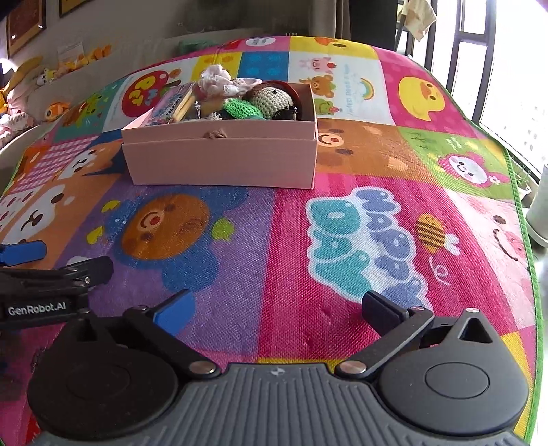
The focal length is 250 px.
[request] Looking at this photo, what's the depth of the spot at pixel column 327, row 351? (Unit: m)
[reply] 0.130
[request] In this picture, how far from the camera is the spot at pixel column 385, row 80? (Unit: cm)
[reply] 42.7
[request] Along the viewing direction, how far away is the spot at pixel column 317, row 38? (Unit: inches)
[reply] 19.0
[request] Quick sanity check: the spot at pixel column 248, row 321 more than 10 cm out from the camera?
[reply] Yes
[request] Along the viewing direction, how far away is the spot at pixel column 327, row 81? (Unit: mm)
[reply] 428
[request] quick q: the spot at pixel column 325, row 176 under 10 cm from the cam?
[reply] No
